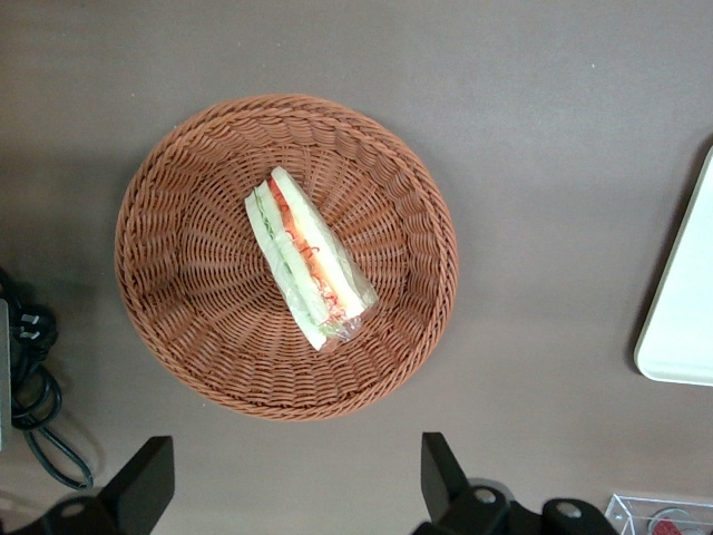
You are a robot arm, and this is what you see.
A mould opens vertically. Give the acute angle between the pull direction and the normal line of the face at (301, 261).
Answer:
About 39 degrees.
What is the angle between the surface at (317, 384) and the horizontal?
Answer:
About 62 degrees.
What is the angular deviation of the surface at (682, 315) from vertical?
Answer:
About 88 degrees.
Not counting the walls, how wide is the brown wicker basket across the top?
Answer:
About 27.1 centimeters.
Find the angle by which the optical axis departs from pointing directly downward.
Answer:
About 18 degrees.
